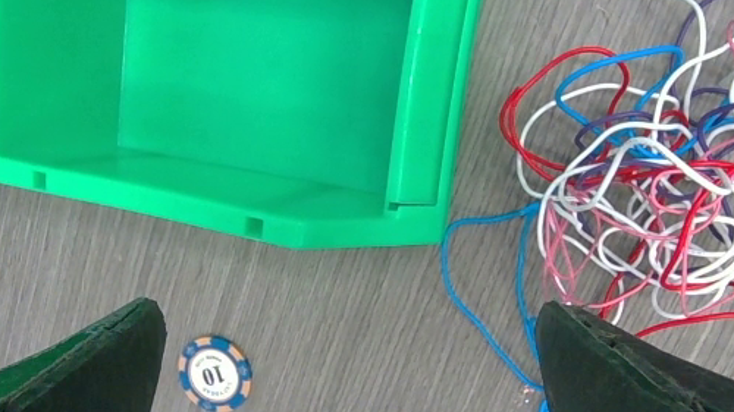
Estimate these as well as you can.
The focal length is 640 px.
With columns numbered from the left edge, is the column shift that would bring the small round chip at pixel column 213, row 365 to the centre positive or negative? positive
If the goal is to get the green bin at pixel column 226, row 21 nearer the photo's vertical midline, should I tap its right or left side? left
